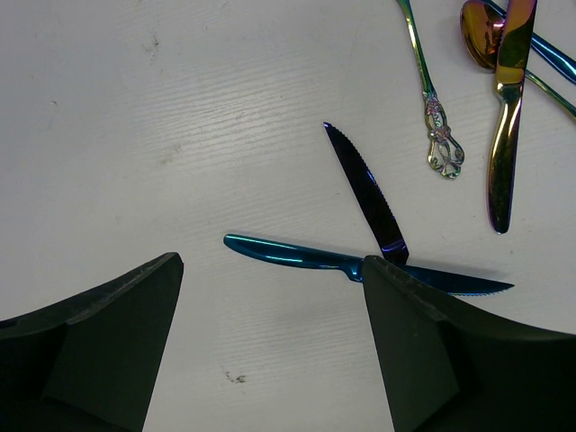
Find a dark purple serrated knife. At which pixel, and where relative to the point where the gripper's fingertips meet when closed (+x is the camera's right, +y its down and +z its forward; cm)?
(364, 189), offset (6.6, -4.1, 11.4)

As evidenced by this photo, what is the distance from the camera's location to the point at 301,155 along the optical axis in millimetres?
267

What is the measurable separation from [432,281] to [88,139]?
0.29 meters

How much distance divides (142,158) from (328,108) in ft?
0.49

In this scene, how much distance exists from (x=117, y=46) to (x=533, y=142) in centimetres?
32.1

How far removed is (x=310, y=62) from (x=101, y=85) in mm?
165

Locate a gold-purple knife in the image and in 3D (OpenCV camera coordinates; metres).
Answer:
(507, 117), at (0.160, -0.075, 0.249)

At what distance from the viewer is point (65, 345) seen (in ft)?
0.24

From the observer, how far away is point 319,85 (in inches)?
10.29

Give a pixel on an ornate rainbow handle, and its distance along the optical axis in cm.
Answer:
(438, 135), 25.7 cm

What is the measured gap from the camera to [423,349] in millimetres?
87

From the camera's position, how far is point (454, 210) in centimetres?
26.1

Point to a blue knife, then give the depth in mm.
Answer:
(297, 254), 271 mm

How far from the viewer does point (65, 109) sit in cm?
27.9

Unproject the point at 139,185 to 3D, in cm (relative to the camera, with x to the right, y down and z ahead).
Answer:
(-11.6, -2.8, 27.9)

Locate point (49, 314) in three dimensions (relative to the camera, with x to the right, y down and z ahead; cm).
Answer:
(-5.6, 2.2, 8.2)

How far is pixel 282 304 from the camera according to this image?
10.94 inches

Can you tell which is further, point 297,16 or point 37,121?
point 37,121

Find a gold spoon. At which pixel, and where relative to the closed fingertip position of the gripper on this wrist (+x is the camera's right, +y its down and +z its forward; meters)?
(481, 32), offset (0.140, -0.146, 0.088)

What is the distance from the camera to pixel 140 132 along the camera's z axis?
27.5 centimetres

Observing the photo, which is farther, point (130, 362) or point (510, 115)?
point (510, 115)

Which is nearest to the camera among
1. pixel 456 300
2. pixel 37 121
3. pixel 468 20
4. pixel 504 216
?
pixel 456 300
